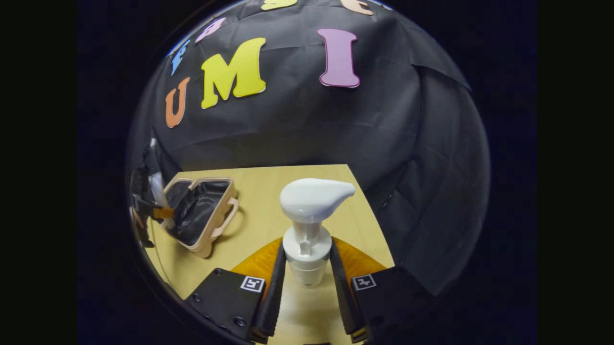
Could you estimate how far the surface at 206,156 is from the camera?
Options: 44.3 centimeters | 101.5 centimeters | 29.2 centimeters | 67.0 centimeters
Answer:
67.0 centimeters
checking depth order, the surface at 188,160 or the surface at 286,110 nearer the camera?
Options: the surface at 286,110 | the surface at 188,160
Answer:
the surface at 286,110
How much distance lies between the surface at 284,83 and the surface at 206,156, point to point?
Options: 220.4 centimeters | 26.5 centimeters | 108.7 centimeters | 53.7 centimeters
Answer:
53.7 centimeters
